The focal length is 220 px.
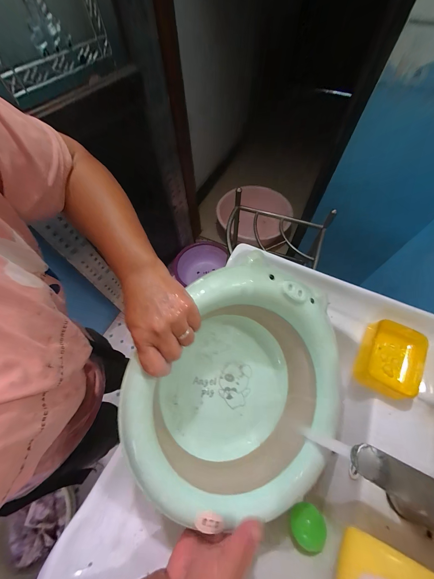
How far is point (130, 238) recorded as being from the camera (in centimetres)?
27.1

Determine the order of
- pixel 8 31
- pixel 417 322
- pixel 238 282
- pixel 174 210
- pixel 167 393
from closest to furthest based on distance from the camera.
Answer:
pixel 238 282 → pixel 167 393 → pixel 417 322 → pixel 8 31 → pixel 174 210

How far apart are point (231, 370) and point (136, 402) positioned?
6.81 inches

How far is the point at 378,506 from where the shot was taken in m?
0.319

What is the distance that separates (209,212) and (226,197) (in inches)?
7.96

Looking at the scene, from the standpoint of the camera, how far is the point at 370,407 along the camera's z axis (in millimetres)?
394

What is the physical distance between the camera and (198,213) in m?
1.745

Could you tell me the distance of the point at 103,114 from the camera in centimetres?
89.5

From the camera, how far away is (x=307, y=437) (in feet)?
1.071

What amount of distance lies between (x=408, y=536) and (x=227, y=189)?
1646 millimetres

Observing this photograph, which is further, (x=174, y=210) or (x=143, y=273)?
(x=174, y=210)

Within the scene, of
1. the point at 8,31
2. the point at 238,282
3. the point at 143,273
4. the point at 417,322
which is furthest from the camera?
the point at 8,31

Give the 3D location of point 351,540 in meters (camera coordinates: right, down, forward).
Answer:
(0.170, 0.315, 0.276)

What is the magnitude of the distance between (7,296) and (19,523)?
1.235m

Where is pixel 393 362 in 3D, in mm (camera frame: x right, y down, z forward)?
(318, 131, 396)

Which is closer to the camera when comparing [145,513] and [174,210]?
[145,513]

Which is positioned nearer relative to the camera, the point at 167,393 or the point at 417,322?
the point at 167,393

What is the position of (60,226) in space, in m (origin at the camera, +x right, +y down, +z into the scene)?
(-0.508, -0.205, 0.711)

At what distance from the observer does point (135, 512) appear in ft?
1.033

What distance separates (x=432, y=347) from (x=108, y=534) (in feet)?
1.927

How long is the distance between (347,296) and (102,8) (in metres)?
0.963

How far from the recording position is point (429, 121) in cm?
53.6

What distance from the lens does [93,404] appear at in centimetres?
42.9
